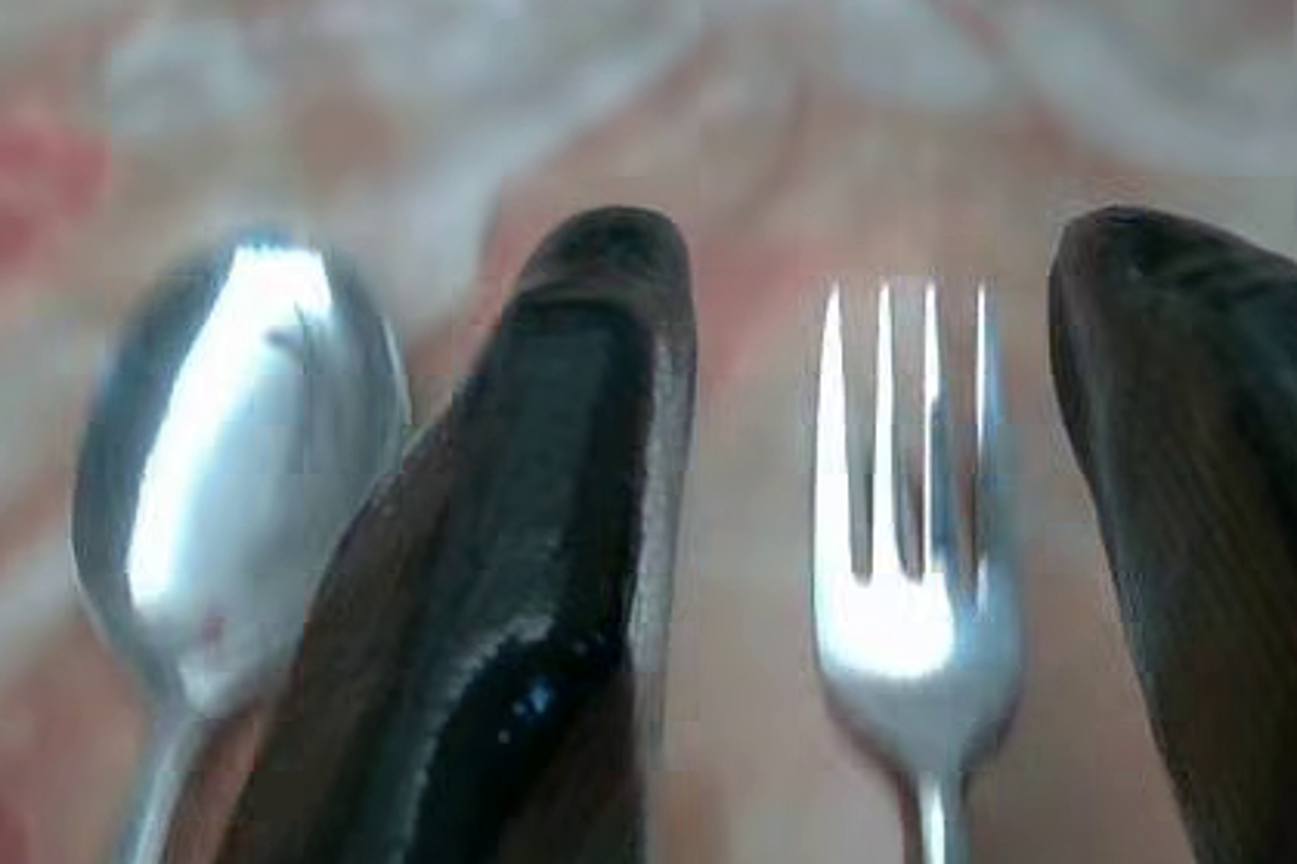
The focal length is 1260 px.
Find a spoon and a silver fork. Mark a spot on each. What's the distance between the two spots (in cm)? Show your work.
Spoon: at (249, 419), depth: about 14.6 cm
Silver fork: at (917, 633), depth: about 14.1 cm
Offset in the image plane: about 8.0 cm
Depth offset = 14.6 - 14.1 = 0.5 cm
Distance = sqrt(offset in the image plane^2 + depth offset^2) = sqrt(8.0^2 + 0.5^2) = 8.0 cm
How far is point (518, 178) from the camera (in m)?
0.204
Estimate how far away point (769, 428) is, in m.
0.164
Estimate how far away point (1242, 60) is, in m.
0.217
